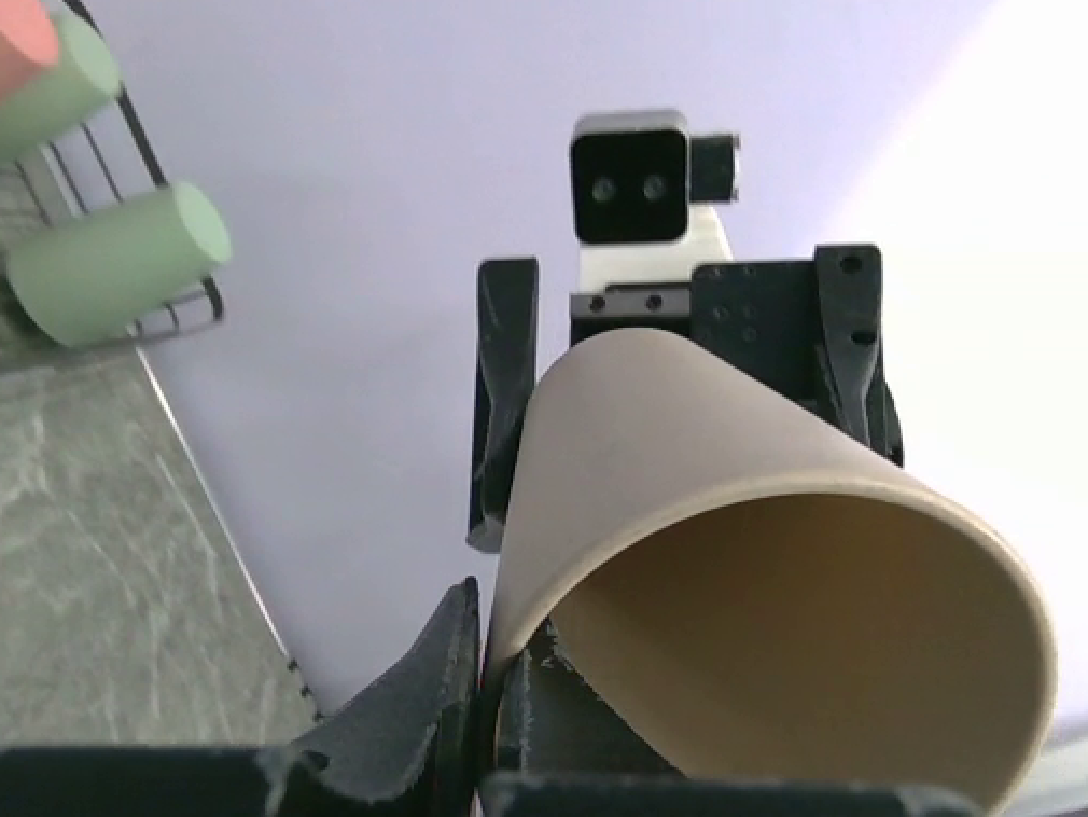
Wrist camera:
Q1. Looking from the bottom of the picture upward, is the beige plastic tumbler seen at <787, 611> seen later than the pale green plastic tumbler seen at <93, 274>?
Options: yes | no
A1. no

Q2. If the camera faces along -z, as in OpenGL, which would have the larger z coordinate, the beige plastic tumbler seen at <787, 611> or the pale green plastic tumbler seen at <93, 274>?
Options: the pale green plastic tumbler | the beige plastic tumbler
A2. the beige plastic tumbler

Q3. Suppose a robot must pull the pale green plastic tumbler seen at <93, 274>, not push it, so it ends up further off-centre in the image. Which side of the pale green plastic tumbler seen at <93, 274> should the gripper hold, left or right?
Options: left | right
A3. left

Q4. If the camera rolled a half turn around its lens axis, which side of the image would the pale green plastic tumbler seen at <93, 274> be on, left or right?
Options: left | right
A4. right

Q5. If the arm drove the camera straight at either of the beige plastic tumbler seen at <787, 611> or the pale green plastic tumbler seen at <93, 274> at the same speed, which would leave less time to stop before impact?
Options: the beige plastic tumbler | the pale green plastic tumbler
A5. the beige plastic tumbler

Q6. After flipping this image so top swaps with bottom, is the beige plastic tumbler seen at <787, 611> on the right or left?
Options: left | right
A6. right

